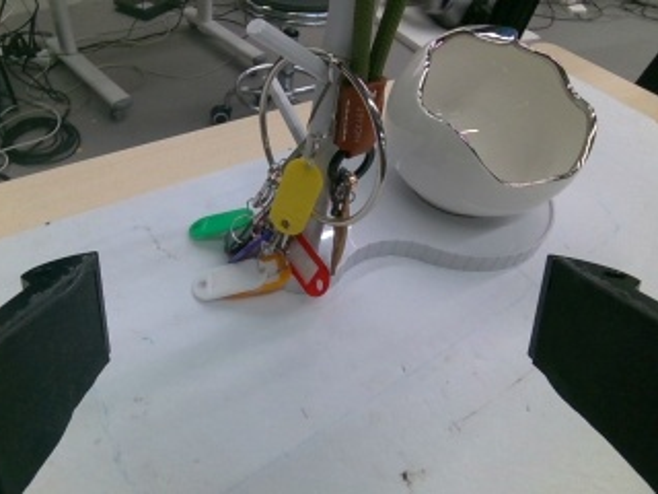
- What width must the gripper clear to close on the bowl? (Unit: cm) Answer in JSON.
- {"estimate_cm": 12}
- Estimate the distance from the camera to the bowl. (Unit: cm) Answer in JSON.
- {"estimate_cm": 34}
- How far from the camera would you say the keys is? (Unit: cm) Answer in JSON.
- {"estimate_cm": 26}
